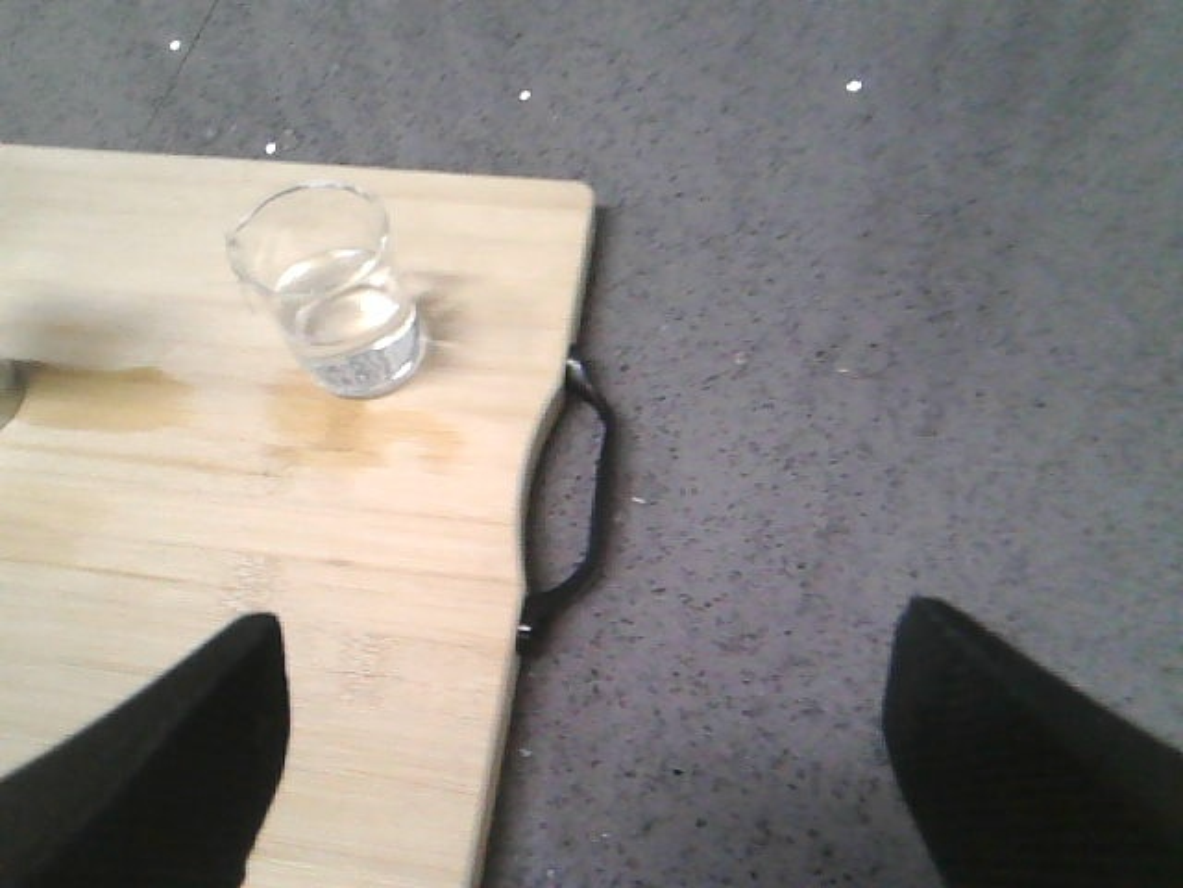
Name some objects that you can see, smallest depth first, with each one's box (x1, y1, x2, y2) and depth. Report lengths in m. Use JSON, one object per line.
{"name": "wooden tray", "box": [0, 146, 593, 888], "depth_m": 0.306}
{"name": "silver metal object", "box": [0, 359, 24, 427], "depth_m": 0.327}

